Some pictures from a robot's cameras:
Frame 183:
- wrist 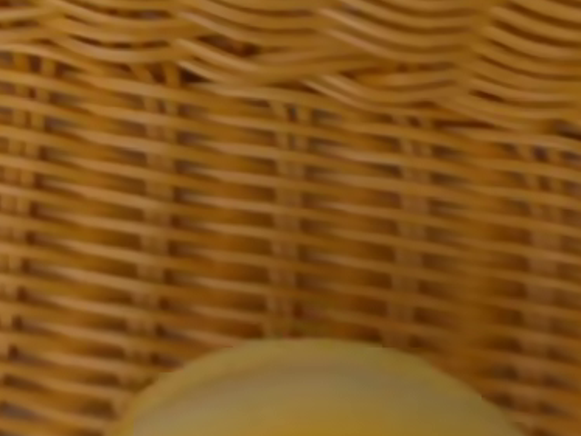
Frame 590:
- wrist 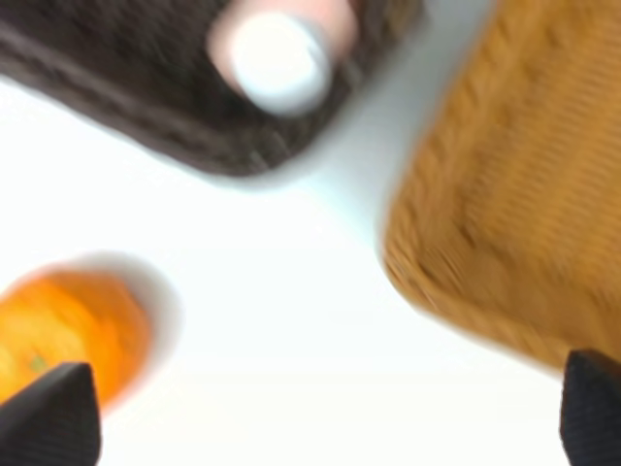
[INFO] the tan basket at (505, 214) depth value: 0.280 metres.
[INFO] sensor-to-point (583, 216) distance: 0.280 metres.
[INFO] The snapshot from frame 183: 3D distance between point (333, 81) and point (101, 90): 0.042 metres.
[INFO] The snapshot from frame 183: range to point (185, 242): 0.175 metres.
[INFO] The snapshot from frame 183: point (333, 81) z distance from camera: 0.170 metres.
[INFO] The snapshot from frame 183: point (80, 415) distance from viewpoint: 0.175 metres.
